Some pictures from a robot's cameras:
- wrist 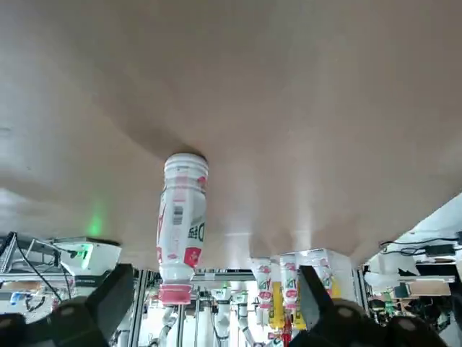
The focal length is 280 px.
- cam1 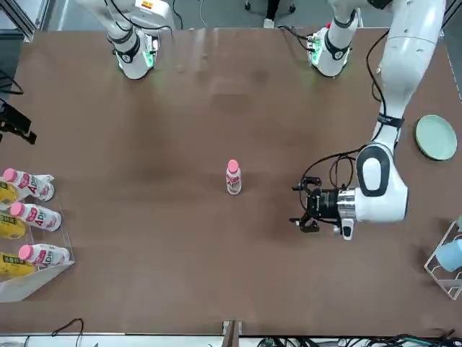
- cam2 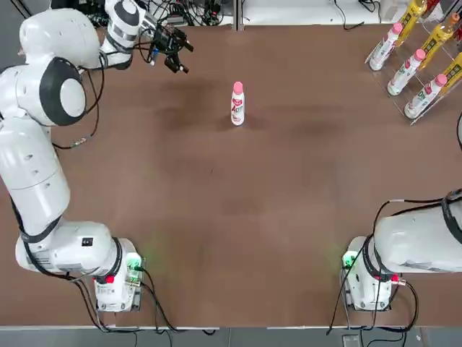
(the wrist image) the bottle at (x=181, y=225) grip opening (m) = 0.061
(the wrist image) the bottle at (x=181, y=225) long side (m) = 0.202
